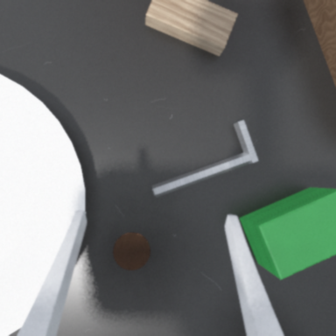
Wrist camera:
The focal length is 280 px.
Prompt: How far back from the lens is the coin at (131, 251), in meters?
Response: 0.182 meters

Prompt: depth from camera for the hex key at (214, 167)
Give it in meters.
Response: 0.185 meters

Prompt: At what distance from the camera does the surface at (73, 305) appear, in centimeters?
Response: 17.9 centimeters

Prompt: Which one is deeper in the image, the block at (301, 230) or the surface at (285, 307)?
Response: the surface at (285, 307)

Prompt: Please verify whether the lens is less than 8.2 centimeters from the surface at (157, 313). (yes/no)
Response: no

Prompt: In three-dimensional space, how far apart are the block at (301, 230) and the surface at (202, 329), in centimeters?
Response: 9.1 centimeters

